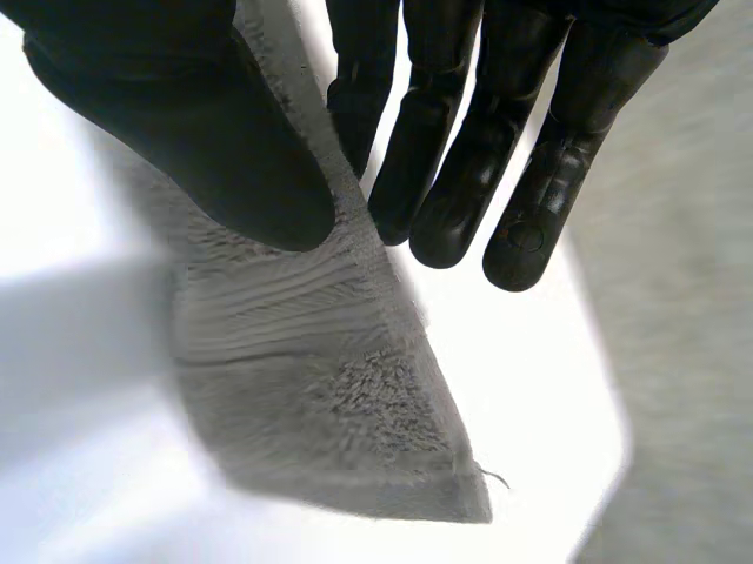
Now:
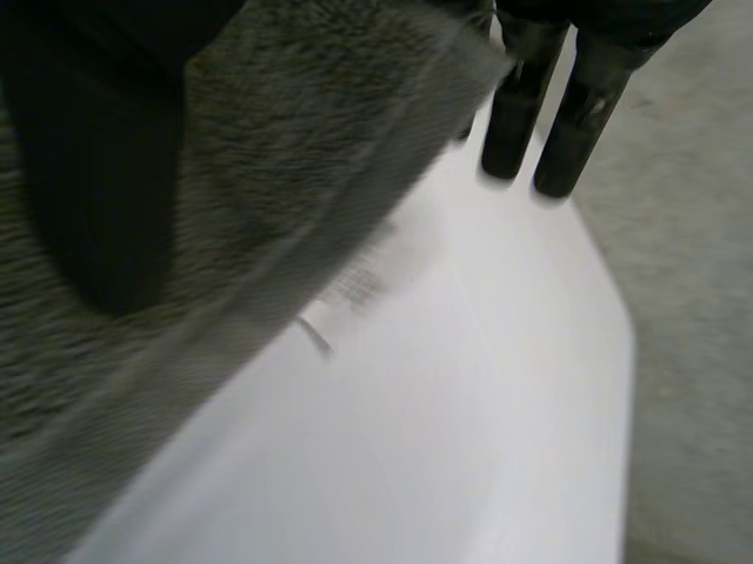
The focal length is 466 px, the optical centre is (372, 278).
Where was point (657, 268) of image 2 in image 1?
[644, 412]
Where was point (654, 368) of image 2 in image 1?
[633, 493]
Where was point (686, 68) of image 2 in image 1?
[680, 275]
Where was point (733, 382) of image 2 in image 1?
[695, 523]
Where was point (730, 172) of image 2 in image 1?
[704, 356]
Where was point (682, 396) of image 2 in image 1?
[653, 523]
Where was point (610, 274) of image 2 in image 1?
[608, 406]
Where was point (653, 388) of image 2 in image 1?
[631, 509]
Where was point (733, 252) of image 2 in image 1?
[702, 416]
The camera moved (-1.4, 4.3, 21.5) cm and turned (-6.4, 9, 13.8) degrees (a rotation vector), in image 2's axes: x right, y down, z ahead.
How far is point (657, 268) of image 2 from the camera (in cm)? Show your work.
In image 1: (644, 412)
Lens distortion: small
Without the rotation = (644, 412) rotated by (6.4, -9, -13.8) degrees = (566, 296)
Parallax in x = 566 - 657 = -91 px
Pixels from centre = 566 - 372 = 194 px
Depth = (focal length · move right - pixels from centre · move ahead) / parallax = (466 · (-1.4) - 194 · 21.5) / (-91) = (-652.4 - 4171) / (-91) = -4823.4 / (-91) = 53.0 cm
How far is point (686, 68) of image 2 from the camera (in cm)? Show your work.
In image 1: (680, 275)
Lens distortion: small
Without the rotation = (680, 275) rotated by (6.4, -9, -13.8) degrees = (573, 165)
Parallax in x = 573 - 686 = -113 px
Pixels from centre = 573 - 372 = 201 px
Depth = (focal length · move right - pixels from centre · move ahead) / parallax = (466 · (-1.4) - 201 · 21.5) / (-113) = (-652.4 - 4321.5) / (-113) = -4973.9 / (-113) = 44.0 cm
